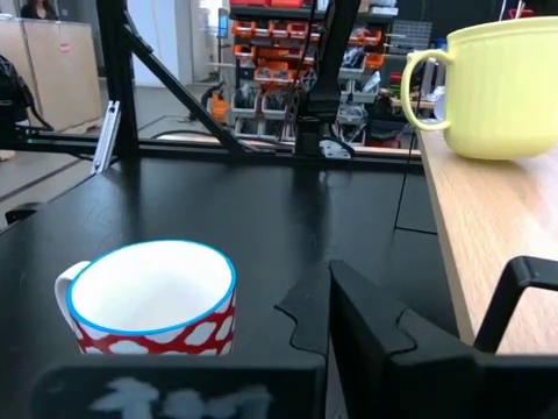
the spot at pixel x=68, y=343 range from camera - 30.4 cm
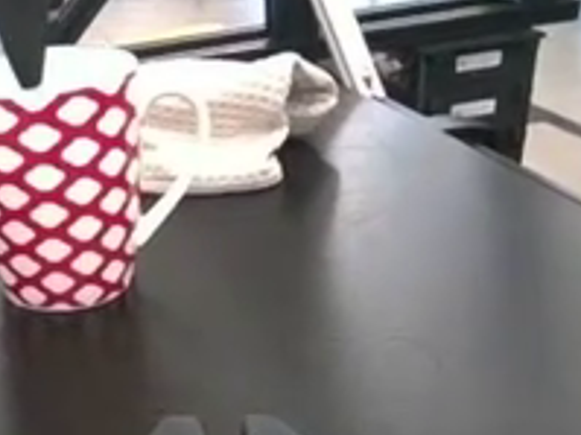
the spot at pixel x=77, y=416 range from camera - 36.1 cm
